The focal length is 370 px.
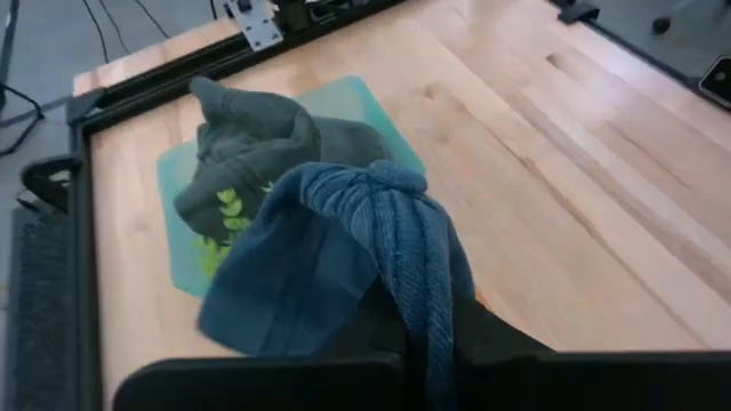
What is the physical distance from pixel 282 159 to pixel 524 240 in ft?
0.819

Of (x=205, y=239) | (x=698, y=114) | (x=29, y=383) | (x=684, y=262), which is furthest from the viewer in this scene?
(x=29, y=383)

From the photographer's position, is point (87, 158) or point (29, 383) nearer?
point (87, 158)

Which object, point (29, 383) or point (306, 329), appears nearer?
point (306, 329)

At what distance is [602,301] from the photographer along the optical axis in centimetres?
33.1

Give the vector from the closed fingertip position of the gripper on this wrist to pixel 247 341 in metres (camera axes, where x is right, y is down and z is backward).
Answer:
(-0.062, 0.038, -0.049)

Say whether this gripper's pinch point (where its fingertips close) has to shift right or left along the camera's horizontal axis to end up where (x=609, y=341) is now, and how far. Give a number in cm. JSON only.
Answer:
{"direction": "right", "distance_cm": 19.6}

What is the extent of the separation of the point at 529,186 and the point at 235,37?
20.89 inches

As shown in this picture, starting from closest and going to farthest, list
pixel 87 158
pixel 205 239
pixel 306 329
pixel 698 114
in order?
pixel 306 329, pixel 205 239, pixel 698 114, pixel 87 158

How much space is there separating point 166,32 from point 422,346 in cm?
299.8

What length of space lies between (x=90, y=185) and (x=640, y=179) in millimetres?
674

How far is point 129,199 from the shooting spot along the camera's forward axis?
47.8 cm

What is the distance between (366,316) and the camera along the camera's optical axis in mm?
71

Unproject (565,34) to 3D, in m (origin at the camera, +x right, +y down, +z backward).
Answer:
(0.285, -0.253, -0.529)

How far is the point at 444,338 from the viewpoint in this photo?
0.067 metres

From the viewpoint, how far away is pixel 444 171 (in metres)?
0.433

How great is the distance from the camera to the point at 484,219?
15.44 inches

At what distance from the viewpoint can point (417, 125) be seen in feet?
1.569

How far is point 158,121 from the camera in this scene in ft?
1.818

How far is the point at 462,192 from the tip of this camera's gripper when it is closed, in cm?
32.2

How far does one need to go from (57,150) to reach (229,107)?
7.384 feet

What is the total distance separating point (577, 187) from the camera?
1.298ft

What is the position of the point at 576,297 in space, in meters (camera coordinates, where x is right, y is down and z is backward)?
(0.190, 0.081, -0.337)

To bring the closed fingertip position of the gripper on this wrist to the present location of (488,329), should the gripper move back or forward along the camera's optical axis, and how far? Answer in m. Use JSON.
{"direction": "back", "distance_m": 0.044}

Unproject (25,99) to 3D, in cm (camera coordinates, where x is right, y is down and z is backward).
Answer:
(-209.9, -67.3, -224.4)

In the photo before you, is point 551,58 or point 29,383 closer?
point 551,58

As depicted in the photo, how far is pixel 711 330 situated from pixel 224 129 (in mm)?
463
